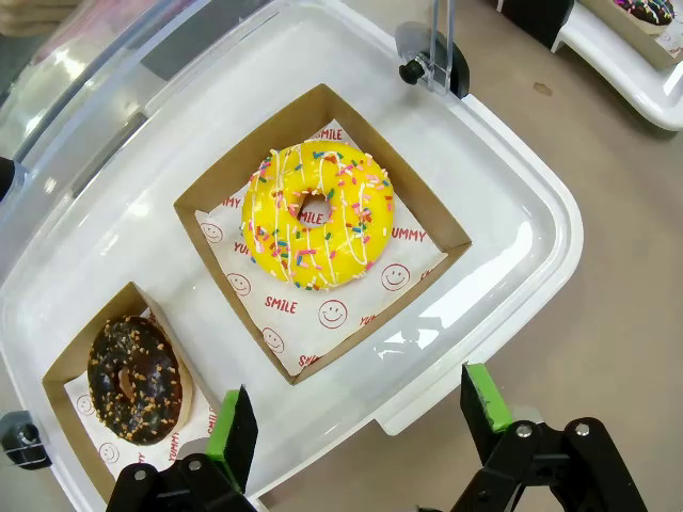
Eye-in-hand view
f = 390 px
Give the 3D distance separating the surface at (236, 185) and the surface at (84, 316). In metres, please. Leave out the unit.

0.177

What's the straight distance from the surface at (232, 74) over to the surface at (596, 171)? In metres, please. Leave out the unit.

0.293

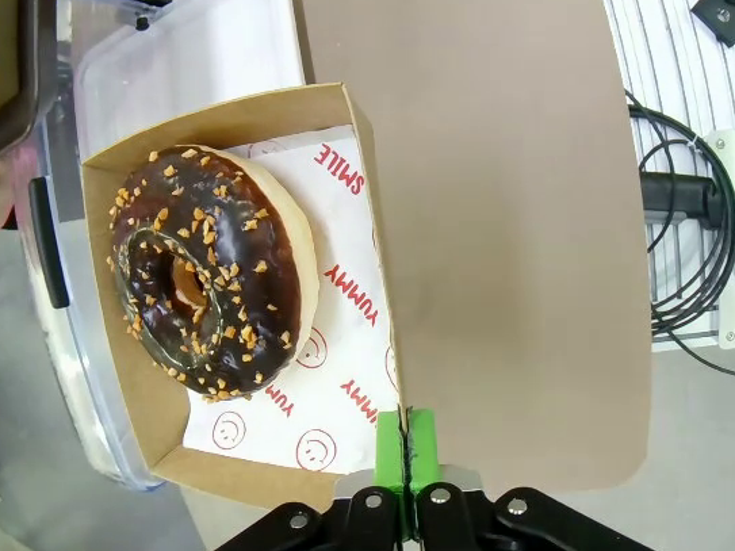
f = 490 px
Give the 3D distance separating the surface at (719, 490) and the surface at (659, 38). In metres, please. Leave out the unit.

1.409

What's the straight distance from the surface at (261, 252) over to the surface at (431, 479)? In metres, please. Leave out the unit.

0.079

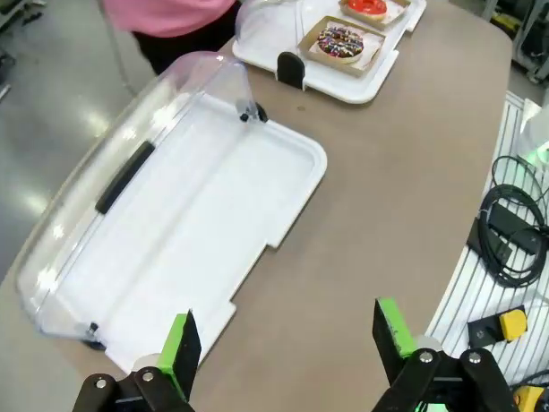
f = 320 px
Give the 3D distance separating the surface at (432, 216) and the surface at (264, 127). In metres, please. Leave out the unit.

0.308

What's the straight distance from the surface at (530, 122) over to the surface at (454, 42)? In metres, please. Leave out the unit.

0.304

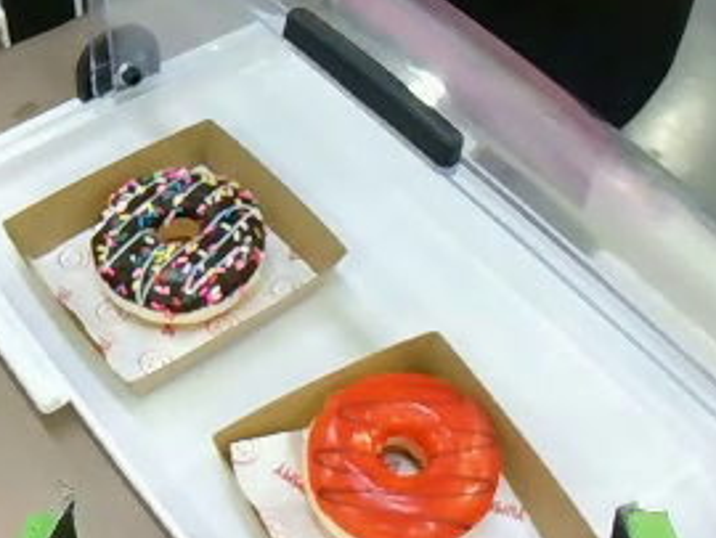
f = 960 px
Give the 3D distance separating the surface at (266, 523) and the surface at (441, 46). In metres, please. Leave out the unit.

0.222

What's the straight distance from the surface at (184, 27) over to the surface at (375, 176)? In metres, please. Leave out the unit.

0.149

